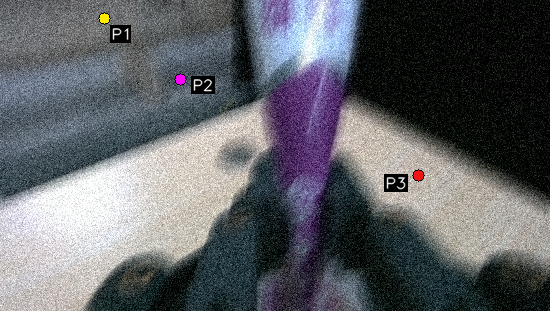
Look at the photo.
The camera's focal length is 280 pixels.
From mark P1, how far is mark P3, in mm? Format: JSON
{"value_mm": 1492}
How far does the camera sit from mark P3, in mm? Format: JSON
{"value_mm": 379}
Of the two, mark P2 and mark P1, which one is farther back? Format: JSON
{"value": "mark P2"}
